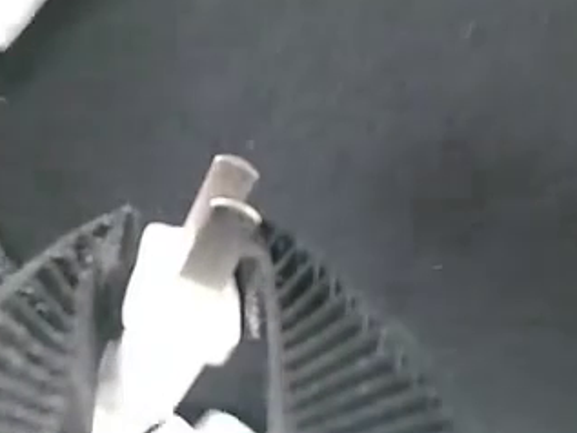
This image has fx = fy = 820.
[request] Please estimate how far the surface at (x=153, y=302) lies from the surface at (x=64, y=301). I need it in meters. Digits only.
[reply] 0.017
[request] Depth-wise, the surface at (x=494, y=344) or the surface at (x=153, y=302): which comes first?
[reply] surface at (x=153, y=302)
[request] Kindly provide the distance between the surface at (x=226, y=277) and the surface at (x=70, y=261). I need it in meters. Digits only.
[reply] 0.022
